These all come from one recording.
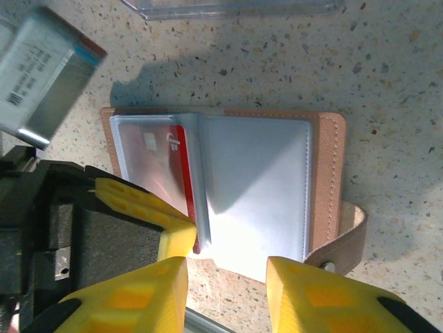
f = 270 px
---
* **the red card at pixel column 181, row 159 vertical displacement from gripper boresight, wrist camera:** 0.8 centimeters up
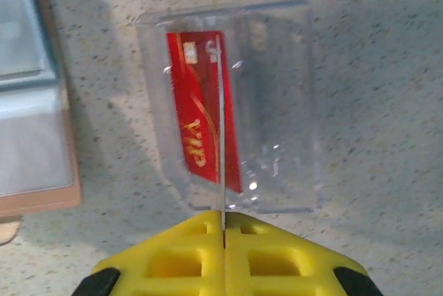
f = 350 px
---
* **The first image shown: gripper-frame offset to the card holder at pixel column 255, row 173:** 1.5 centimeters right, then 0.9 centimeters up, then 5.4 centimeters forward
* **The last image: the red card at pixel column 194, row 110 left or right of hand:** left
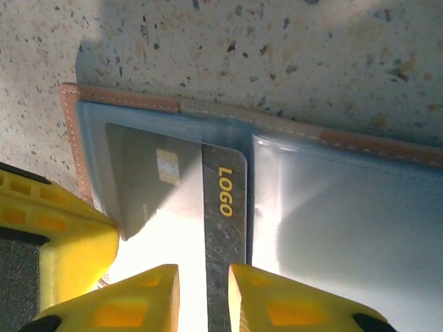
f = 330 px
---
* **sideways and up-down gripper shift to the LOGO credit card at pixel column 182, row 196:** 0.7 centimeters left, then 1.2 centimeters up
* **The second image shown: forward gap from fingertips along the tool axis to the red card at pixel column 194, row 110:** 10.1 centimeters
